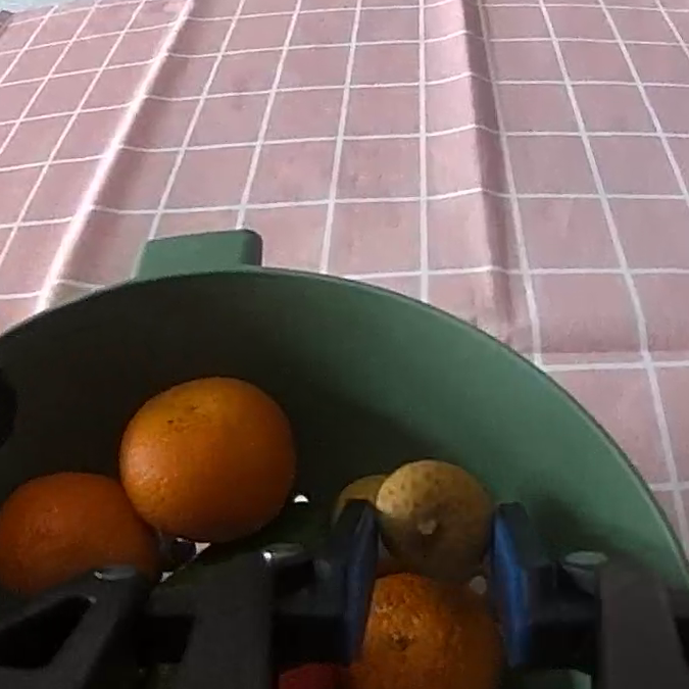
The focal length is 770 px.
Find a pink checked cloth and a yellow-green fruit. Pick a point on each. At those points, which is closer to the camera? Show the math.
Pink checked cloth: at (666, 184), depth ~ 31.8 cm
Yellow-green fruit: at (434, 506), depth ~ 13.3 cm
Compare the depths: 13.3 < 31.8
Closer to the camera: yellow-green fruit
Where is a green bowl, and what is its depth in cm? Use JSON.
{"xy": [383, 382], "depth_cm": 18.1}
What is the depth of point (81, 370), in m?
0.176
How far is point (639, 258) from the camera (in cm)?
28.8
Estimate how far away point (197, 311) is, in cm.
17.7
